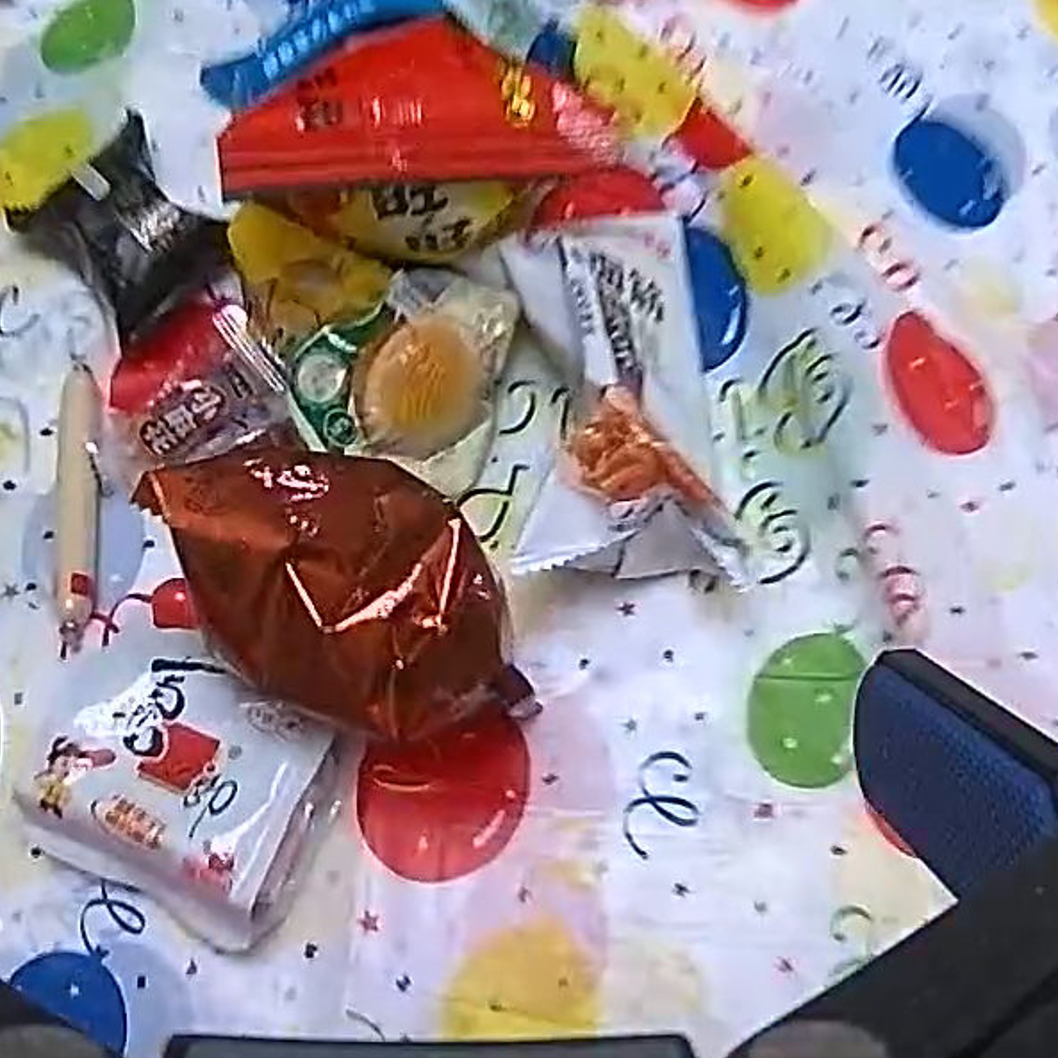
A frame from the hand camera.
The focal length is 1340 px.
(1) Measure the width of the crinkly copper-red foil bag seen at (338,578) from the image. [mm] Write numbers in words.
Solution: sixty-one millimetres
